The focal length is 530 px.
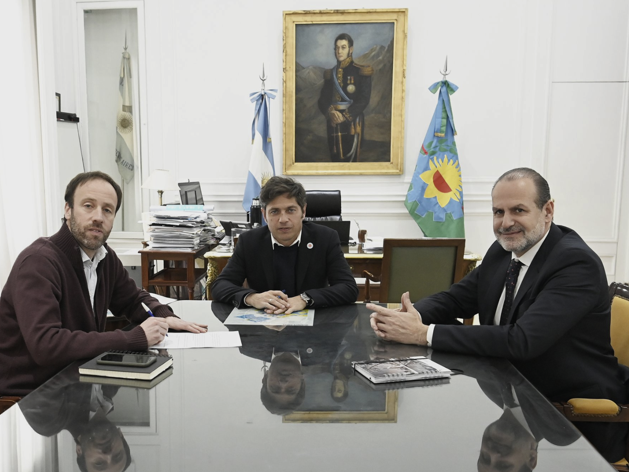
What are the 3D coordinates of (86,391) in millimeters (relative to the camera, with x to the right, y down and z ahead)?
(-565, 385, 1287)

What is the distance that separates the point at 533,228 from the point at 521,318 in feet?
1.14

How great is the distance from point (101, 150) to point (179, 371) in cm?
483

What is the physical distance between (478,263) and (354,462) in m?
4.38

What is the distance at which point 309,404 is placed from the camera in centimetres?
122

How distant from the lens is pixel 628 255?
17.8ft

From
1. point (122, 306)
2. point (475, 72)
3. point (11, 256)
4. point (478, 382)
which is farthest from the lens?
point (475, 72)

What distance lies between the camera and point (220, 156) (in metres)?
5.59

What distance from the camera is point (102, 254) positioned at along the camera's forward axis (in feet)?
6.33

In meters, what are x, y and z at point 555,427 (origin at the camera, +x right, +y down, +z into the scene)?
(0.51, 0.41, 1.14)

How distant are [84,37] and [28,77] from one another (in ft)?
6.60

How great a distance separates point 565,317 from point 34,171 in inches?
146

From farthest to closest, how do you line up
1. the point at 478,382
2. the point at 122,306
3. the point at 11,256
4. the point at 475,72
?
the point at 475,72
the point at 11,256
the point at 122,306
the point at 478,382

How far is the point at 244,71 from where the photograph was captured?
5466 mm

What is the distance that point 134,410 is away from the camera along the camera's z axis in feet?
3.90

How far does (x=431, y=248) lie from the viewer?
10.1ft

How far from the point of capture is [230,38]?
543 centimetres

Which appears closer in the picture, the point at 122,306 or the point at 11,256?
the point at 122,306

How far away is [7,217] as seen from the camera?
3.58m

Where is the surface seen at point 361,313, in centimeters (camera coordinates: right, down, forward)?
(19, 31, 210)

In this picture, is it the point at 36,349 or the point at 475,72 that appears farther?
the point at 475,72

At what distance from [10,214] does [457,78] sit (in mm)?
4233

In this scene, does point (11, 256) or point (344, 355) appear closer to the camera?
point (344, 355)
